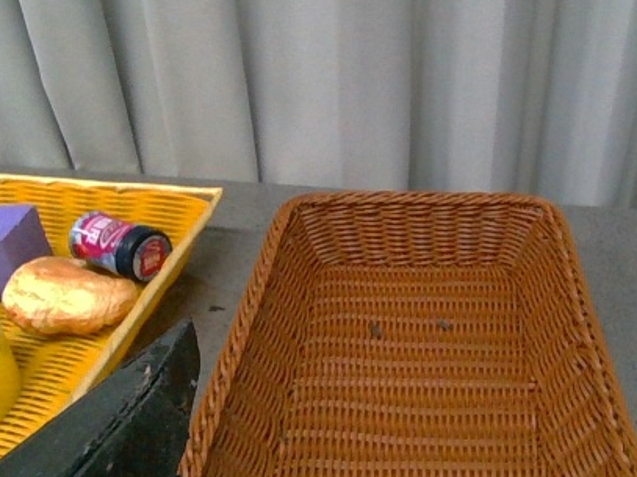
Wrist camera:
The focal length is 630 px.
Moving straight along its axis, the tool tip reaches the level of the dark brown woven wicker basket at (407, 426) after 7.6 inches.
